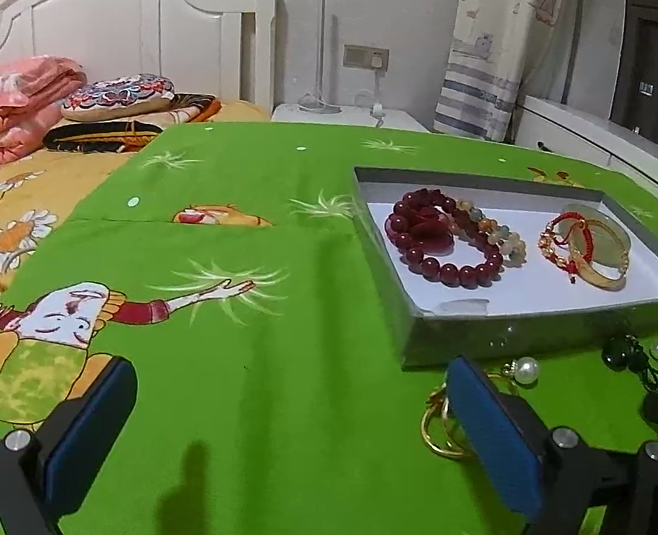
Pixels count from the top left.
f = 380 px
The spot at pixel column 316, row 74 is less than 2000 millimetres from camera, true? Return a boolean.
True
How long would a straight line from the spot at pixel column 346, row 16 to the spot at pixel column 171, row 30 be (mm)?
651 millimetres.
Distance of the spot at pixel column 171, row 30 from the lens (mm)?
1109 millimetres.
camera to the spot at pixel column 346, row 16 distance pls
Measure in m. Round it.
1.17 metres.
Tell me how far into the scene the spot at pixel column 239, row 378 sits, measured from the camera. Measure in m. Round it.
0.16 metres.
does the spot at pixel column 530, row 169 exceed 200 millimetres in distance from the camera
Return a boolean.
True
